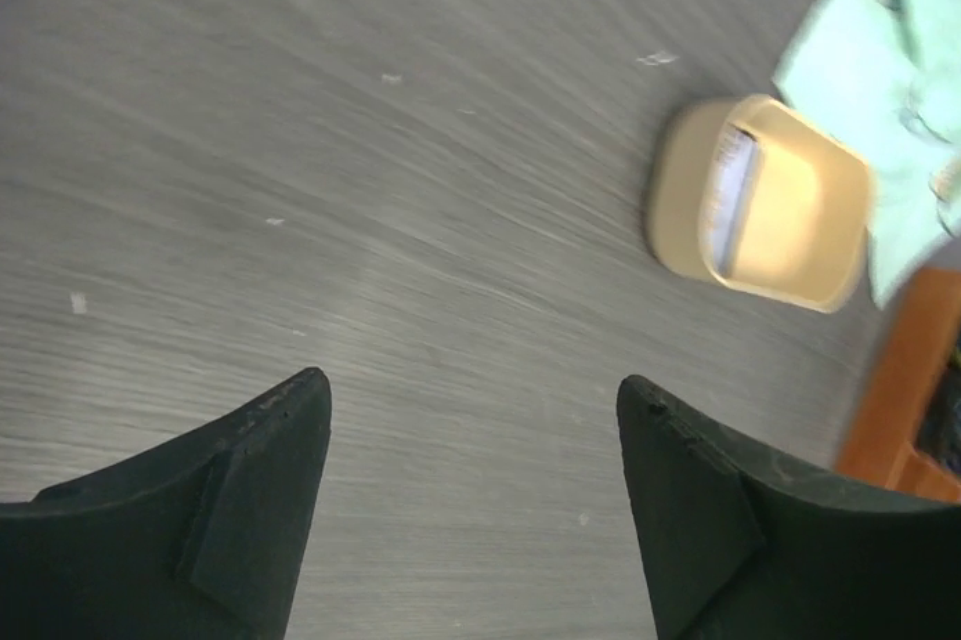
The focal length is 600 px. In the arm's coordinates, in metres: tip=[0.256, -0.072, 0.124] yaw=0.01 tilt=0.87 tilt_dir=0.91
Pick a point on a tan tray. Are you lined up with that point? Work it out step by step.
Tan tray: pixel (812, 187)
Spot straight below the gripper: (308, 305)
Error right in the image ≈ 0.364 m
Error up in the image ≈ 0.041 m
Image right, in the arm's axes = (cos(yaw), sin(yaw)) = (cos(0.01), sin(0.01)) = (1.000, 0.010)
Image up, in the arm's axes = (-sin(yaw), cos(yaw)) = (-0.010, 1.000)
Move = error right × image right + error up × image up = 0.364 × (1.000, 0.010) + 0.041 × (-0.010, 1.000) = (0.364, 0.045) m
Target = tip + move = (0.256, -0.072) + (0.364, 0.045) = (0.620, -0.027) m
Length of the move = √(0.364² + 0.045²) = 0.367 m
Lined up (within 0.02 m)? 0.367 ≥ 0.02, so no
